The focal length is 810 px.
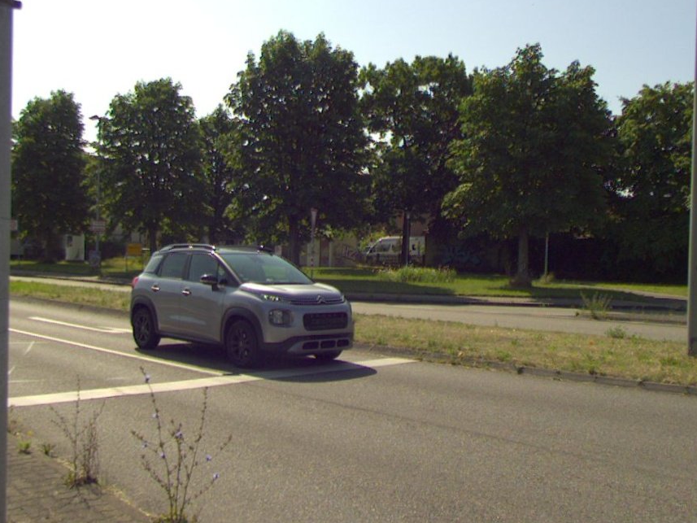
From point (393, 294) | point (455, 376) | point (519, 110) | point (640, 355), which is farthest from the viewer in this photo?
point (519, 110)

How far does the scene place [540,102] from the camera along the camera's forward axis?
34.4m

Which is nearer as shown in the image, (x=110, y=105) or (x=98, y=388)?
(x=98, y=388)

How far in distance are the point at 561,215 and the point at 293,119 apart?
1282cm

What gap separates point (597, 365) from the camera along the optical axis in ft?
33.9

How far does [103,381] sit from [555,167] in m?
27.9

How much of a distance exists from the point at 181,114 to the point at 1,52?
43274 millimetres

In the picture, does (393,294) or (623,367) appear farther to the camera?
(393,294)

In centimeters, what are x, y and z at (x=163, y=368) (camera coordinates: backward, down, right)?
(-1051, 135, -246)

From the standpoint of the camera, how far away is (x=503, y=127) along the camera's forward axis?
34.6 metres

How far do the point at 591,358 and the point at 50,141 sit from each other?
47.4 metres

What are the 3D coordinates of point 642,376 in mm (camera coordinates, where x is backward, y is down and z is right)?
(-9876, 1316, 3449)

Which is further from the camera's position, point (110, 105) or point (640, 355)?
point (110, 105)

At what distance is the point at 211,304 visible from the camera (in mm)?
11354

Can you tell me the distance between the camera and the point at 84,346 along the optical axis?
12581 mm

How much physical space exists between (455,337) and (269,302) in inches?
156

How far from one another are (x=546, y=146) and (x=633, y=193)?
71.7 ft

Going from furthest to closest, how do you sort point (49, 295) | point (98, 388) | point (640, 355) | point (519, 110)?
point (519, 110)
point (49, 295)
point (640, 355)
point (98, 388)

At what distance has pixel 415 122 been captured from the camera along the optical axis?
5603cm

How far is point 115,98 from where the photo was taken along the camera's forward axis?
4520cm

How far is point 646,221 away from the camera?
47750 millimetres

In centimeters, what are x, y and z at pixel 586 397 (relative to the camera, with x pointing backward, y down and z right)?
(-883, 139, 251)

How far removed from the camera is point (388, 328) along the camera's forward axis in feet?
47.5
